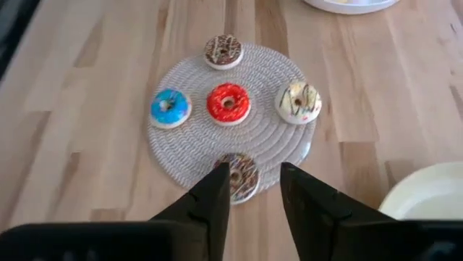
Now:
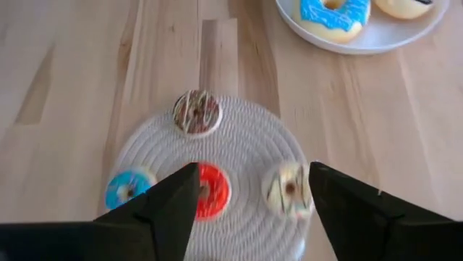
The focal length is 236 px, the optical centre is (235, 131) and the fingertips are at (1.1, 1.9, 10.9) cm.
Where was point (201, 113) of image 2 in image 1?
[227, 50]
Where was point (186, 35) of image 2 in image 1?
[212, 4]
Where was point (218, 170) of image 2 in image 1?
[240, 87]
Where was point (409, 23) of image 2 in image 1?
out of view
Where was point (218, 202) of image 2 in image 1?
[241, 107]
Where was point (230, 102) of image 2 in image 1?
[249, 47]
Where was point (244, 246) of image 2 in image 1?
[262, 147]
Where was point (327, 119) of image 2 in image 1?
[328, 61]
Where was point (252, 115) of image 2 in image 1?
[266, 56]
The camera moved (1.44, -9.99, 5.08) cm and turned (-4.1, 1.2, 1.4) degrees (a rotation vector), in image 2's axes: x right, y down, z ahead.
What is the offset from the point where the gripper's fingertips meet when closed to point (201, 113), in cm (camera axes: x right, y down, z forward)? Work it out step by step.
Match in image 1: (227, 50)
Lens distortion: small
Corrected for the turn = (227, 50) rotated by (4.1, -1.2, -1.4) degrees = (220, 31)
Shift in y = 31 - 113 = -82 px
Pixels from centre = 31 - 131 = -100 px
Depth = (focal length * move down - pixels from centre * move ahead) / shift = (236 * (-9.99) - (-100) * 5.08) / (-82) = (-2357.64 - (-508)) / (-82) = -1849.64 / (-82) = 22.6 cm
Right of the camera = (x - centre x) * depth / focal length = (201 - 235) * 22.6 / 236 = -3.3 cm
Down from the camera = (y - centre y) * depth / focal length = (113 - 131) * 22.6 / 236 = -1.7 cm
From the fingertips = (right, down, depth) - fingertips = (-3.3, -1.7, 22.6) - (1.1, 1.9, 10.9) = (-4.4, -3.6, 11.7) cm
Between the fingers? no
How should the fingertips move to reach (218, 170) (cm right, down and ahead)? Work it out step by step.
Match in image 1: (240, 87)
Lens distortion: small
Corrected for the turn = (240, 87) rotated by (4.1, -1.2, -1.4) degrees = (234, 69)
Shift in y = 69 - 170 = -101 px
Pixels from centre = 69 - 131 = -62 px
Depth = (focal length * move down - pixels from centre * move ahead) / shift = (236 * (-9.99) - (-62) * 5.08) / (-101) = (-2357.64 - (-314.96)) / (-101) = -2042.68 / (-101) = 20.2 cm
Right of the camera = (x - centre x) * depth / focal length = (218 - 235) * 20.2 / 236 = -1.5 cm
Down from the camera = (y - centre y) * depth / focal length = (170 - 131) * 20.2 / 236 = 3.3 cm
From the fingertips = (right, down, depth) - fingertips = (-1.5, 3.3, 20.2) - (1.1, 1.9, 10.9) = (-2.6, 1.4, 9.3) cm
Between the fingers? no
